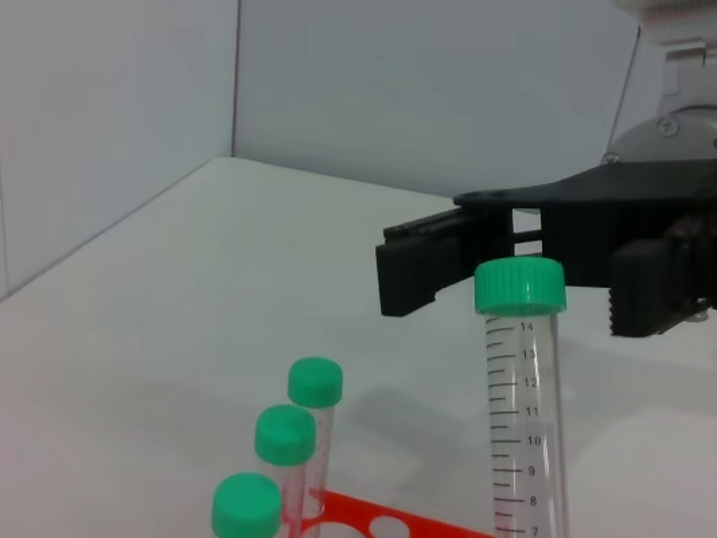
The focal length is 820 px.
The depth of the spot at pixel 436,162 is 85 cm.
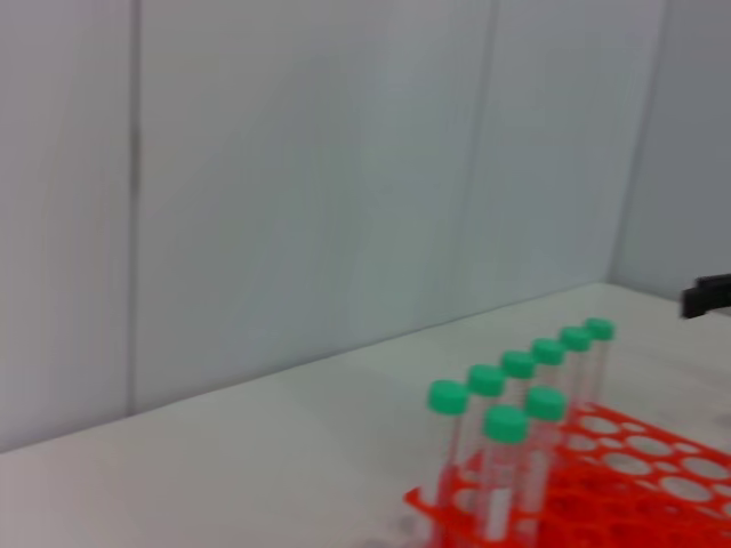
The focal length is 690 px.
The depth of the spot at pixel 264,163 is 58 cm.
